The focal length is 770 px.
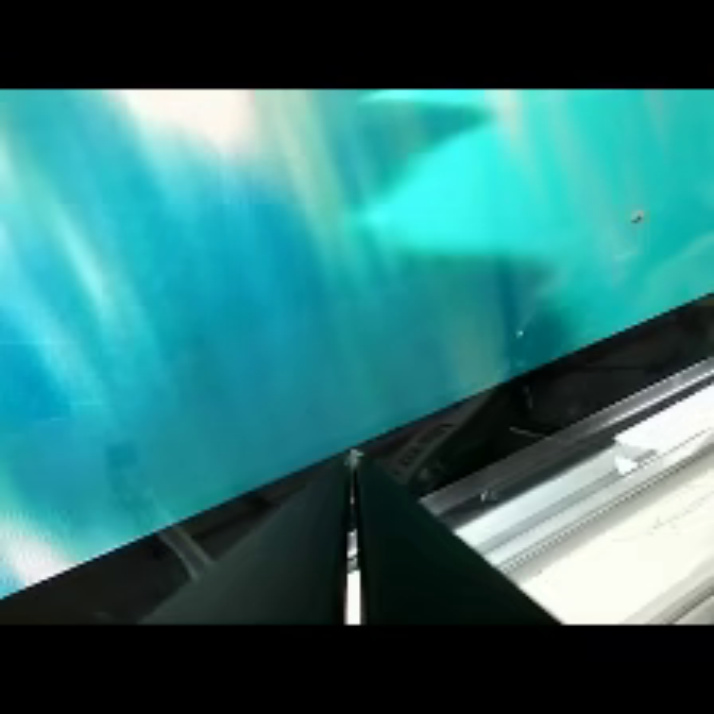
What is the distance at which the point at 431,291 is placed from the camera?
37.7 cm

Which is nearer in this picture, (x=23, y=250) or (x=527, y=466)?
(x=23, y=250)

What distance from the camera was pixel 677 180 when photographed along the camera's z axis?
0.449 m

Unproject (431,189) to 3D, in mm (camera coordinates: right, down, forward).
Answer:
(48, -87, 370)

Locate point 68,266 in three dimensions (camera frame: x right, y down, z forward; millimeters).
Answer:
(-102, -40, 296)

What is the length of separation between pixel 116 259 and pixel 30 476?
0.300ft

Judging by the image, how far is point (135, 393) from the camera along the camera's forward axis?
0.314 m

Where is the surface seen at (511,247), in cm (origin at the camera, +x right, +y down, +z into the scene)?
(9.2, -6.3, 39.6)

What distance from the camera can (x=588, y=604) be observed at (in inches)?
18.03

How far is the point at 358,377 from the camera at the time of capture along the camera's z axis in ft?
1.191

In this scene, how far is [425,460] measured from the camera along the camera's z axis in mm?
401

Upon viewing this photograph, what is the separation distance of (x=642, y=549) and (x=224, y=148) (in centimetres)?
35.1

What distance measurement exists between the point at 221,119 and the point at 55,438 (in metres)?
0.146

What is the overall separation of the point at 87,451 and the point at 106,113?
0.133 meters

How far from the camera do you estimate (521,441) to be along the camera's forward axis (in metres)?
0.437

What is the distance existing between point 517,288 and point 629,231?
0.284 feet

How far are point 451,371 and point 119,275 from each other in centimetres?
17.2

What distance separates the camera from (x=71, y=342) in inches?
11.81

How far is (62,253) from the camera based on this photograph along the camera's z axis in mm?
295

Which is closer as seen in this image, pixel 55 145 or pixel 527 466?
pixel 55 145
